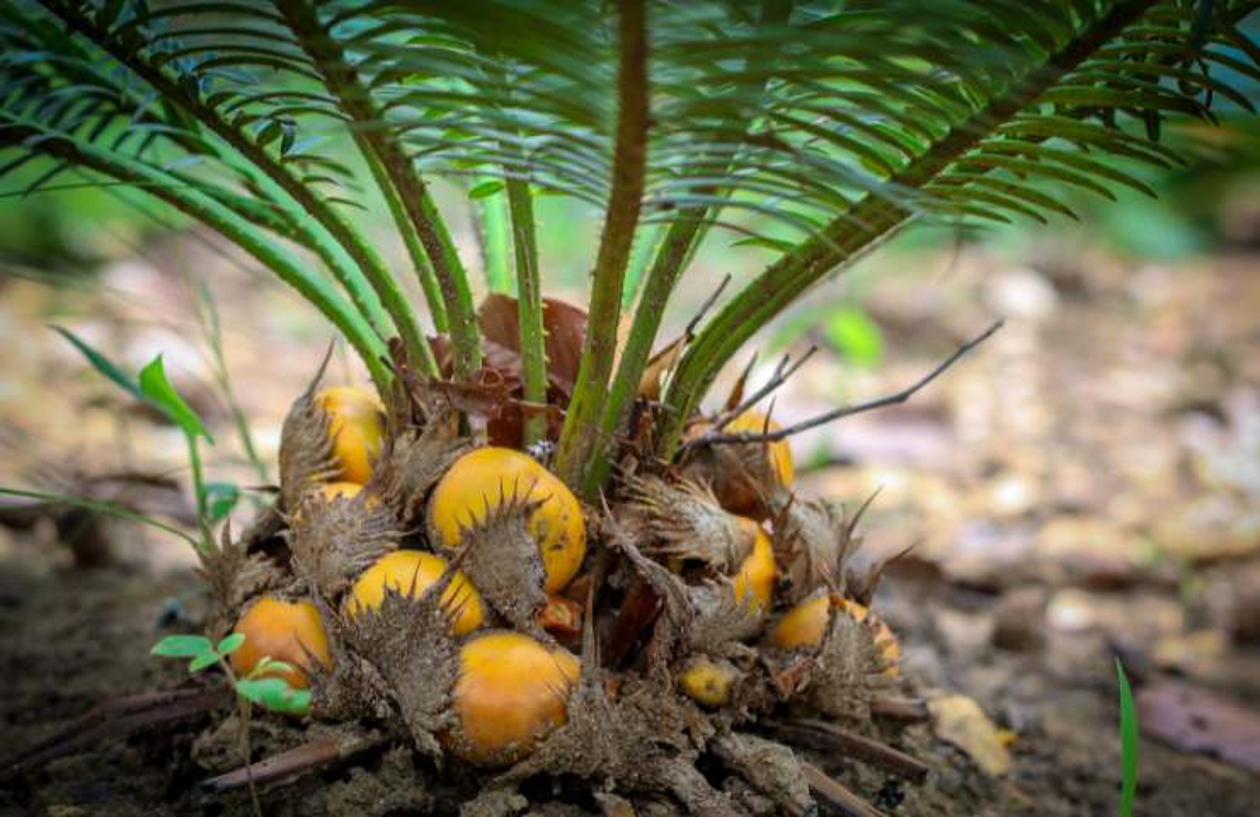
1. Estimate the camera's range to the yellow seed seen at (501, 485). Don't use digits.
forty-three centimetres
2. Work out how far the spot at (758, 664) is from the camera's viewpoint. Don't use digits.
forty-six centimetres
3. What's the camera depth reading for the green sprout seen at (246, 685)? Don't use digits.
forty centimetres
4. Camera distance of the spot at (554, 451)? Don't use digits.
forty-six centimetres
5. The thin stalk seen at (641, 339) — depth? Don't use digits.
forty-four centimetres
